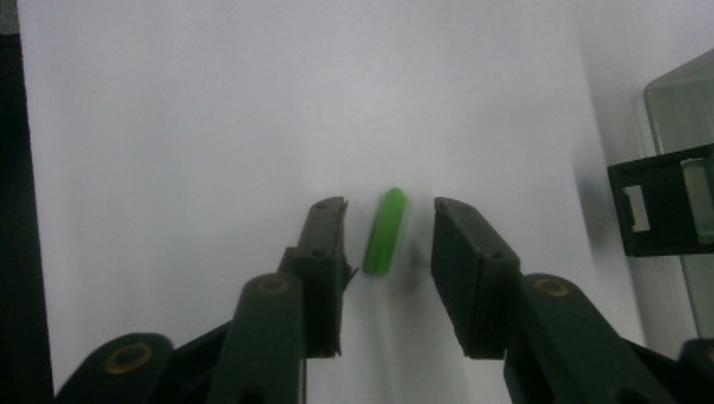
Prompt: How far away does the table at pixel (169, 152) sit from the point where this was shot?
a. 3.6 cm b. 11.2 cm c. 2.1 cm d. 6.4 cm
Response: b

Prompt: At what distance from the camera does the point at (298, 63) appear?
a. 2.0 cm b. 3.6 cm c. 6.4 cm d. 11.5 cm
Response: d

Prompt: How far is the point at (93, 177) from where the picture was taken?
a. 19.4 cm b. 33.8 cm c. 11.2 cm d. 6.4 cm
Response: c

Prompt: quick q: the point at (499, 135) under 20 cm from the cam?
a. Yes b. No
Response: a

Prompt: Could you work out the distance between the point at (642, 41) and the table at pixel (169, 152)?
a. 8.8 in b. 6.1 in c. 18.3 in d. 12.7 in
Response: b

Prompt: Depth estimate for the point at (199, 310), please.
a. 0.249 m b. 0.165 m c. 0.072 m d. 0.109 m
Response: d

